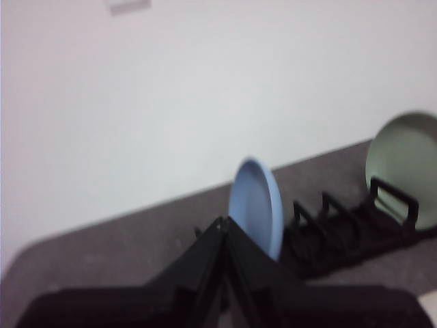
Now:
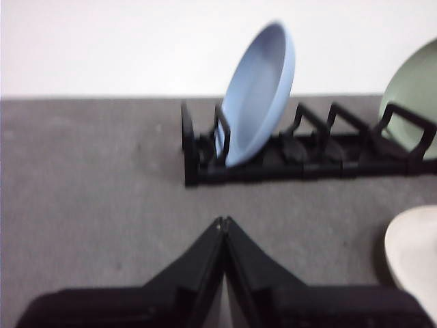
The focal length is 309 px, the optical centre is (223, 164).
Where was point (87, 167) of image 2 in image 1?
hidden
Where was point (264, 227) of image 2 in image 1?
out of view
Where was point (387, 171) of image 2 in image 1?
[387, 248]
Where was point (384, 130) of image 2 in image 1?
[376, 200]
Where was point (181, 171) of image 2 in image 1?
hidden
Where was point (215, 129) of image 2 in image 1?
hidden
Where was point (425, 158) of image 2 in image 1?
[417, 229]
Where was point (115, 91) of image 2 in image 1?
[131, 206]
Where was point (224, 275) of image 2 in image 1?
on the gripper
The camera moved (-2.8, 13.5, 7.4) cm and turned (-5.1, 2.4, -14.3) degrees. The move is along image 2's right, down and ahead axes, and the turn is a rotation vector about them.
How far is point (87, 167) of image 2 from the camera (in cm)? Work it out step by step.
In image 1: hidden, so can't triangulate
Estimated depth ~ 41.9 cm
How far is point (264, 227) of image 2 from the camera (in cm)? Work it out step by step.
In image 1: out of view, so can't triangulate
Estimated depth ~ 33.3 cm
